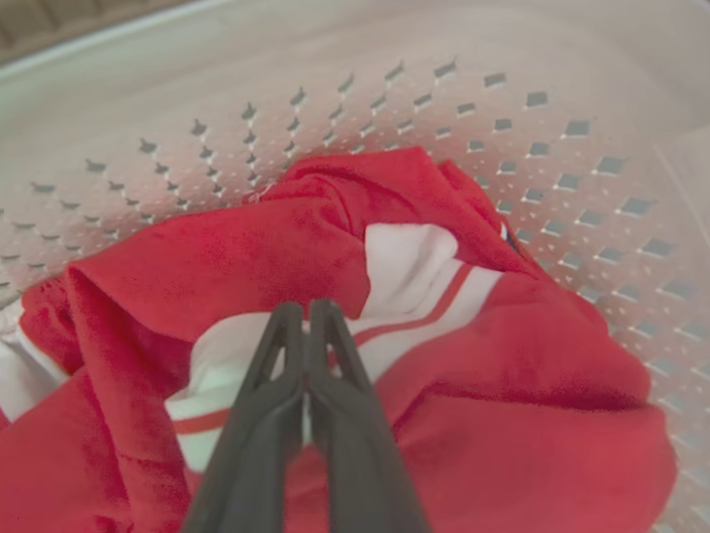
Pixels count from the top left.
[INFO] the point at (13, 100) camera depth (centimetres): 8.5
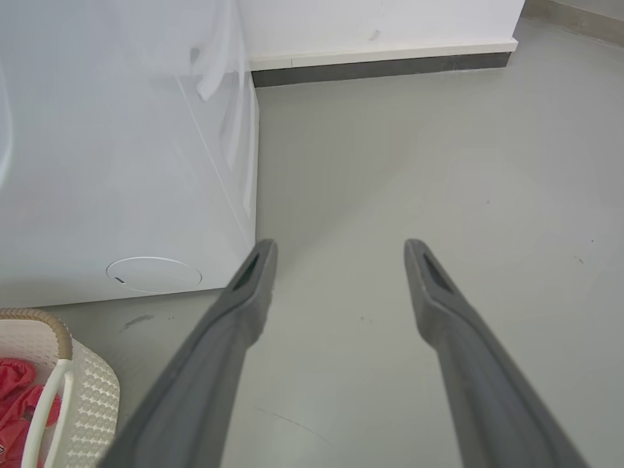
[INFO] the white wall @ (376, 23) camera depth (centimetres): 74.0
